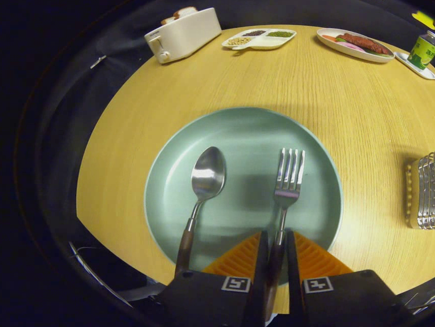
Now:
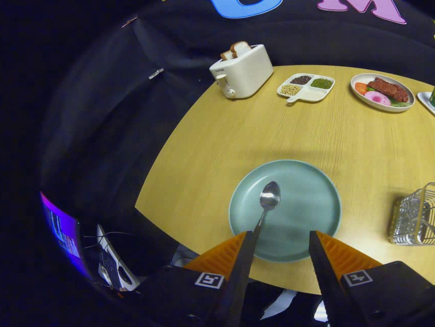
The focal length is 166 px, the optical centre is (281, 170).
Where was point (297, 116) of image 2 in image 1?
[246, 64]
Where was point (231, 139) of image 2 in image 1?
[158, 103]
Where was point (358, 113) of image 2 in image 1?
[330, 59]
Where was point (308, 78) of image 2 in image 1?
[263, 32]
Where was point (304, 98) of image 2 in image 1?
[256, 46]
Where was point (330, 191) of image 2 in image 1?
[314, 155]
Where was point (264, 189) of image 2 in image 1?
[198, 162]
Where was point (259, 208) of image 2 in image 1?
[191, 198]
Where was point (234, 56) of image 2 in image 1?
[176, 19]
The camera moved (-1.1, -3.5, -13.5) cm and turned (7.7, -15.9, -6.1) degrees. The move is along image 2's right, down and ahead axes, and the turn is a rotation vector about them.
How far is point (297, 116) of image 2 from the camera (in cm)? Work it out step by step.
Same point in image 1: (246, 64)
Lens distortion: too large to triangulate
Depth ≈ 41.8 cm
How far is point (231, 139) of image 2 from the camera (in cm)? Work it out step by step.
Same point in image 1: (158, 103)
Lens distortion: too large to triangulate
Depth ≈ 43.0 cm
